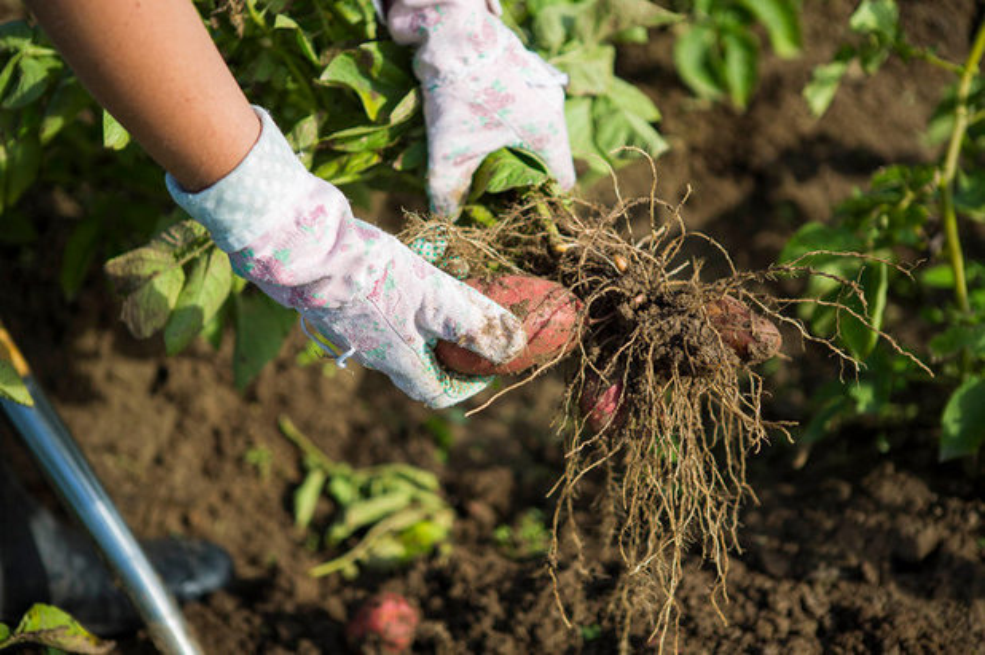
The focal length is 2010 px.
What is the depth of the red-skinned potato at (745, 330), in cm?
110.1
